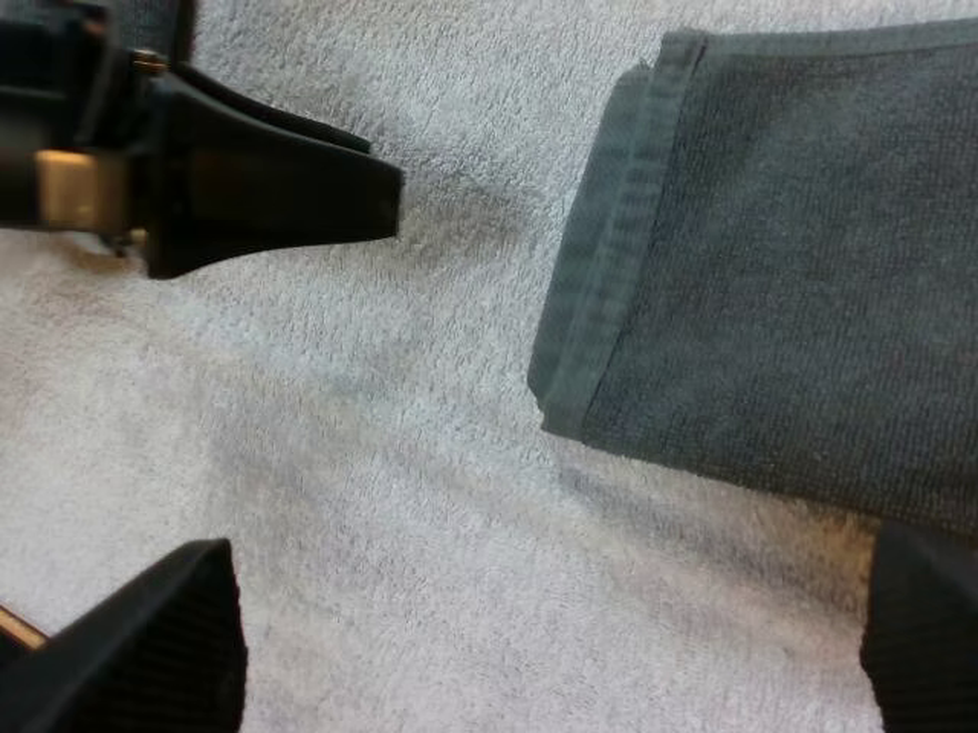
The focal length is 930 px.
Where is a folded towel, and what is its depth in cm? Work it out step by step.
Pixel: (764, 228)
Edge pixels: (752, 34), (752, 487)
Size in the image = 487 − 34 = 453 px
Actual size ≈ 16.1 cm
Distance from the camera = focal length × actual size ÷ size in the image = 930 × 16.1 ÷ 453 = 33.1 cm
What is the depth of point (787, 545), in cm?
30.5
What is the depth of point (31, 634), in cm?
45.3
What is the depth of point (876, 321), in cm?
28.4
